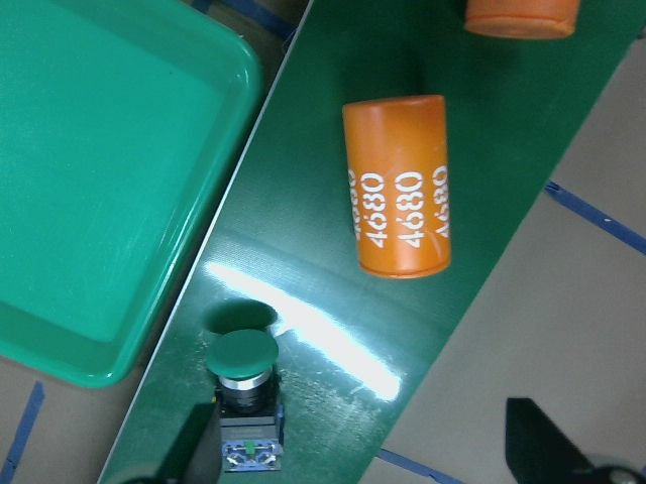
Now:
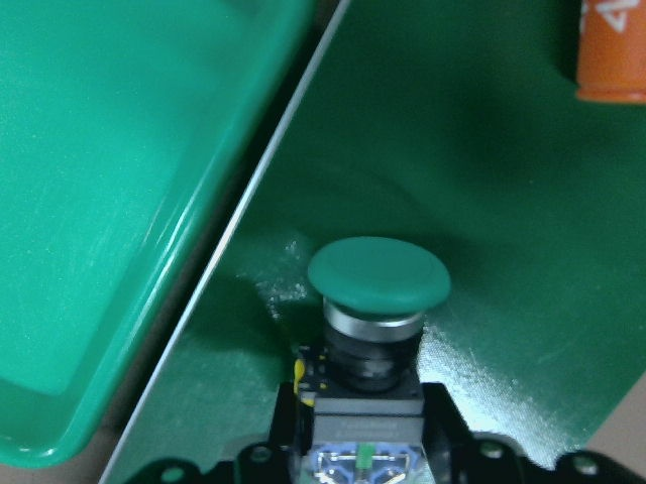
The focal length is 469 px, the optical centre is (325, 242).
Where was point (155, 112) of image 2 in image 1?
[169, 153]
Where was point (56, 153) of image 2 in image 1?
[106, 181]
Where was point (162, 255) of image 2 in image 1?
[175, 244]
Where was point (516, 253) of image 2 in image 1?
hidden
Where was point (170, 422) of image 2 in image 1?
[182, 341]
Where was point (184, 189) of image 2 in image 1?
[188, 201]
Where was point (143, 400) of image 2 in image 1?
[166, 328]
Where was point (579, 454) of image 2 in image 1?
on the gripper
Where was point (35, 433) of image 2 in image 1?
[96, 366]
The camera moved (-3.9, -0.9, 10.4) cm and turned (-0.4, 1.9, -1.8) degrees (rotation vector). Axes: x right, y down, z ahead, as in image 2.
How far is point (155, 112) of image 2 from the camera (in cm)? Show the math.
Same point in image 1: (169, 153)
Lens distortion: small
Without the rotation = (169, 153) rotated by (0.4, -1.9, 1.8) degrees = (154, 143)
Parallax in y = 143 - 112 = 31 px
Pixels from centre = 143 - 242 = -99 px
Depth = (focal length * move down - pixels from centre * move ahead) / parallax = (469 * (-0.9) - (-99) * 10.4) / 31 = (-422.1 - (-1029.6)) / 31 = 607.5 / 31 = 19.6 cm
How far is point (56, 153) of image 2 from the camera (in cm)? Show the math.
Same point in image 1: (106, 181)
Lens distortion: small
Without the rotation = (106, 181) rotated by (0.4, -1.9, 1.8) degrees = (89, 169)
Parallax in x = 89 - 56 = 33 px
Pixels from centre = 89 - 325 = -236 px
Depth = (focal length * move right - pixels from centre * move ahead) / parallax = (469 * (-3.9) - (-236) * 10.4) / 33 = (-1829.1 - (-2454.4)) / 33 = 625.3 / 33 = 18.9 cm
